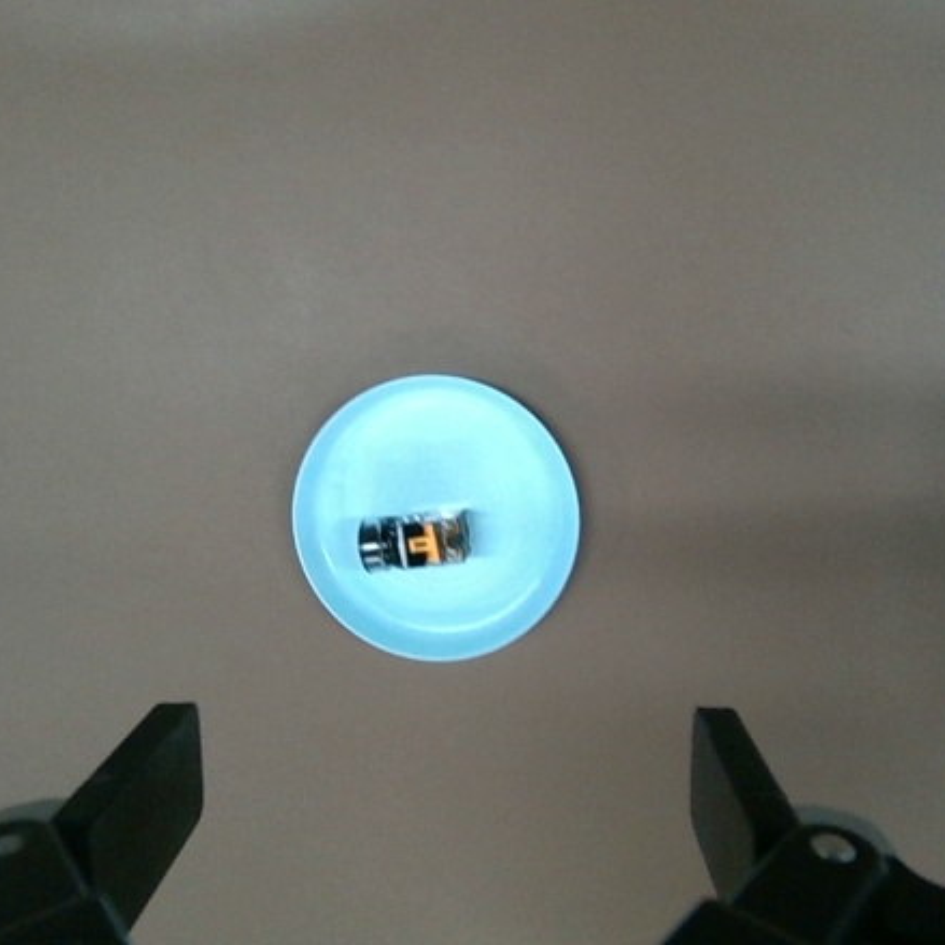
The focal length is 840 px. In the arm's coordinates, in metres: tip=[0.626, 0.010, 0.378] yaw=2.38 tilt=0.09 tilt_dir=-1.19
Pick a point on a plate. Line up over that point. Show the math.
Plate: pixel (515, 466)
Spot straight below the gripper: (530, 502)
Gap right in the image ≈ -0.009 m
Gap up in the image ≈ 0.024 m
Image right, in the arm's axes = (cos(yaw), sin(yaw)) = (cos(2.38), sin(2.38)) = (-0.724, 0.690)
Image up, in the arm's axes = (-sin(yaw), cos(yaw)) = (-0.690, -0.724)
Move = gap right × image right + gap up × image up = -0.009 × (-0.724, 0.690) + 0.024 × (-0.690, -0.724) = (-0.010, -0.024) m
Target = tip + move = (0.626, 0.010) + (-0.010, -0.024) = (0.616, -0.014) m
Distance to move = √((-0.010)² + (-0.024)²) = 0.026 m
Lined up before moving (within 0.02 m)? 0.026 ≥ 0.02, so no
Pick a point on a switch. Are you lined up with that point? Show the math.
Switch: pixel (416, 543)
Spot straight below the gripper: (530, 502)
Gap right in the image ≈ -0.070 m
Gap up in the image ≈ -0.021 m
Image right, in the arm's axes = (cos(yaw), sin(yaw)) = (cos(2.38), sin(2.38)) = (-0.724, 0.690)
Image up, in the arm's axes = (-sin(yaw), cos(yaw)) = (-0.690, -0.724)
Move = gap right × image right + gap up × image up = -0.070 × (-0.724, 0.690) + (-0.021) × (-0.690, -0.724) = (0.065, -0.033) m
Target = tip + move = (0.626, 0.010) + (0.065, -0.033) = (0.691, -0.023) m
Distance to move = √(0.065² + (-0.033)²) = 0.073 m
Lined up (within 0.02 m)? 0.073 ≥ 0.02, so no
